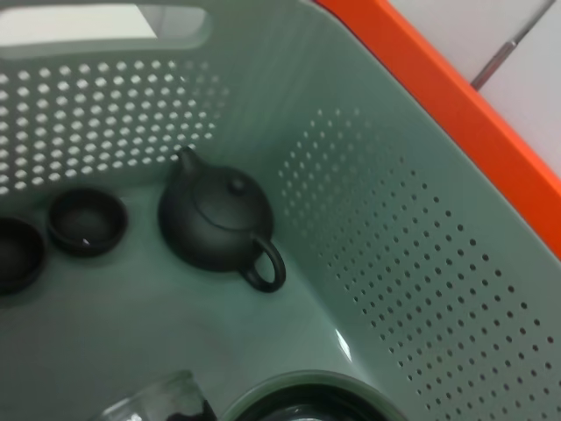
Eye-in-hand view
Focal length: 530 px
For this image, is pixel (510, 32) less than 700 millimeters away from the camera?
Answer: Yep
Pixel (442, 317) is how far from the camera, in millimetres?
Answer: 307 millimeters
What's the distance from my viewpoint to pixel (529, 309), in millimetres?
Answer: 265 millimeters
